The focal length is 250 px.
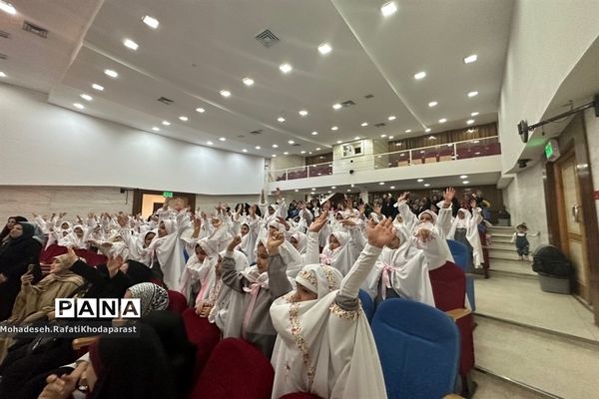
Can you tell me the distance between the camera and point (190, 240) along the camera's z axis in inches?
159

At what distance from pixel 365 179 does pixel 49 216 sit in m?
13.3

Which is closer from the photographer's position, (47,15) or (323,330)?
(323,330)

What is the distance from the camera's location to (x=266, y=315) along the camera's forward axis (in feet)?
5.74

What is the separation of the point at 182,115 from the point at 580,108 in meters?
11.4

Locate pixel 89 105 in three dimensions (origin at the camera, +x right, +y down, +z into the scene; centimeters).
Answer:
(-818, -367, 956)

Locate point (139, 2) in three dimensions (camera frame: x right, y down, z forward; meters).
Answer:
(-3.13, -3.85, 4.79)

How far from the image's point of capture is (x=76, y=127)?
1016 centimetres

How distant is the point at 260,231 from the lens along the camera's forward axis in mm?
5117

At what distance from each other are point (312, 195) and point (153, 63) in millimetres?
12660

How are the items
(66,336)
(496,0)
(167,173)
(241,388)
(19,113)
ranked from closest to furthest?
(241,388), (66,336), (496,0), (19,113), (167,173)

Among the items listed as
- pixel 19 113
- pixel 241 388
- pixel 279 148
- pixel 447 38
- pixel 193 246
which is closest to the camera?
pixel 241 388

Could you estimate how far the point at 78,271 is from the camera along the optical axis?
225 cm

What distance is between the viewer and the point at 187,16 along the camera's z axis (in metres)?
5.15

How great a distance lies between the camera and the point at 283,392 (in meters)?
1.19

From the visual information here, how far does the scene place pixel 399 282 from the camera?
91.4 inches

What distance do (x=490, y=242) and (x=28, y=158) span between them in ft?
51.0

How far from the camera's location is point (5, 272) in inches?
115

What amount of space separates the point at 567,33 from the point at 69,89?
1221 centimetres

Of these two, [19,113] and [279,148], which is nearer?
[19,113]

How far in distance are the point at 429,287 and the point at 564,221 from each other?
4.26m

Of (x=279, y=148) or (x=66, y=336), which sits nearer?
(x=66, y=336)

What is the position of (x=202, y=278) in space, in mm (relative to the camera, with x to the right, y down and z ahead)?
(-1093, 891, 2758)
